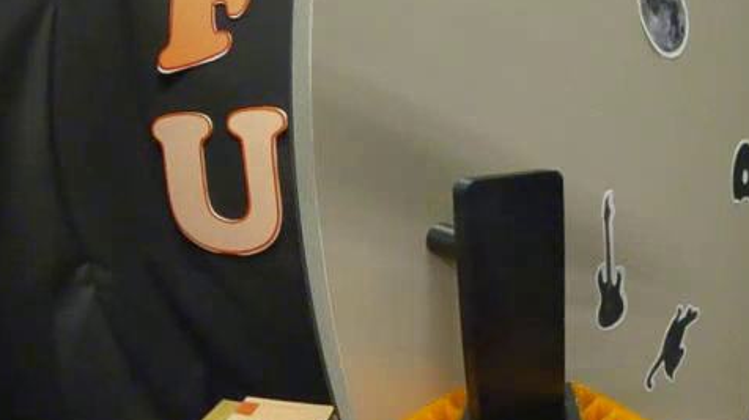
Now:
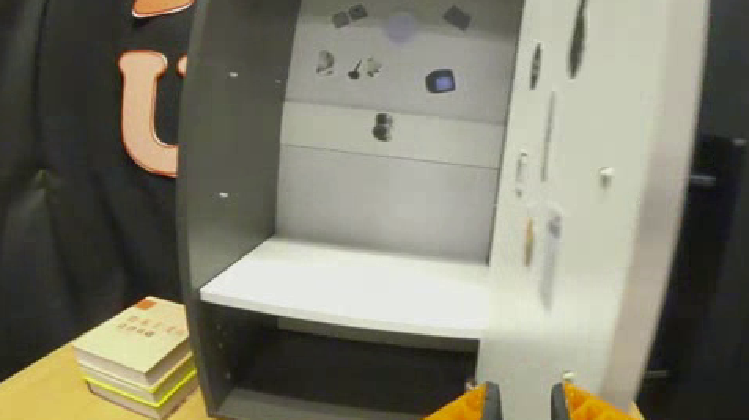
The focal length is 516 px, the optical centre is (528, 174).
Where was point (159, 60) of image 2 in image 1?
[202, 121]
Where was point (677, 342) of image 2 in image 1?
out of view
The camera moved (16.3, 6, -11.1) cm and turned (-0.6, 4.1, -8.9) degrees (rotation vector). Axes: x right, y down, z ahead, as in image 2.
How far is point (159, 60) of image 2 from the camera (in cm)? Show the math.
Match in image 1: (202, 121)
Lens distortion: too large to triangulate
Depth ~ 80.4 cm
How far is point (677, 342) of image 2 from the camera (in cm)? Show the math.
Match in image 1: out of view, so can't triangulate
Depth ~ 101.6 cm
